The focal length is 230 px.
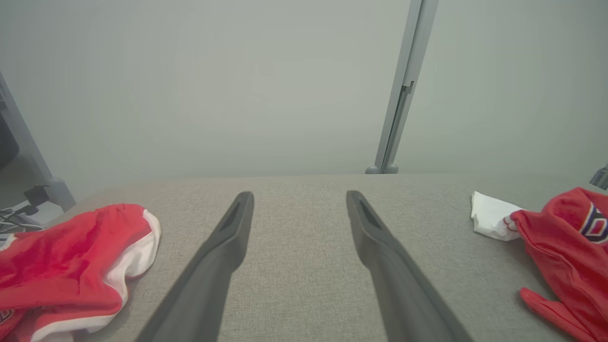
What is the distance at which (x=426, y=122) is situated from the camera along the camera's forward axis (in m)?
0.727

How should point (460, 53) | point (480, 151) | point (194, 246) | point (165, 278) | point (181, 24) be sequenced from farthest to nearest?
point (480, 151) > point (460, 53) > point (181, 24) > point (194, 246) > point (165, 278)

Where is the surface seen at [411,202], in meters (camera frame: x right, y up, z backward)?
(0.169, -0.059, -0.371)

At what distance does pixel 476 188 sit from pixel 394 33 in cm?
41.4

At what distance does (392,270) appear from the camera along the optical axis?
68 millimetres

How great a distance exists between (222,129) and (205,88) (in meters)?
0.111

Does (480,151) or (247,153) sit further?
(480,151)

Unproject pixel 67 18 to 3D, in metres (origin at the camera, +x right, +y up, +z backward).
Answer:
(-0.492, 0.306, -0.461)

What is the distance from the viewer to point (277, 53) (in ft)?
1.870

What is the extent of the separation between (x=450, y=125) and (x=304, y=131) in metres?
0.464

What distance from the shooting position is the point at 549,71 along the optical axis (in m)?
0.683

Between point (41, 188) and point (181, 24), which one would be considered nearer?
point (181, 24)

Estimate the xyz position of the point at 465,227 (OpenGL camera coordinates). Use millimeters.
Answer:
(220, -86, -319)

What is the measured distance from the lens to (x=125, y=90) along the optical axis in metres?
0.551

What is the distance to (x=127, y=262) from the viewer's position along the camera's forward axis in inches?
8.95

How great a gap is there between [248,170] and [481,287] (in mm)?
595

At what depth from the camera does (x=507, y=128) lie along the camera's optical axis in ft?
2.507

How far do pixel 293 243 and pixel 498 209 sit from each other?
0.314 meters

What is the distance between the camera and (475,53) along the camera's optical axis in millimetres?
638

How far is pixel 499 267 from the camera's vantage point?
0.855 feet

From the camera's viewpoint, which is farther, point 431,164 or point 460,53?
point 431,164

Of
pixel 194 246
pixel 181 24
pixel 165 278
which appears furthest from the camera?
pixel 181 24

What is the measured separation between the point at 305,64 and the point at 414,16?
0.295 m
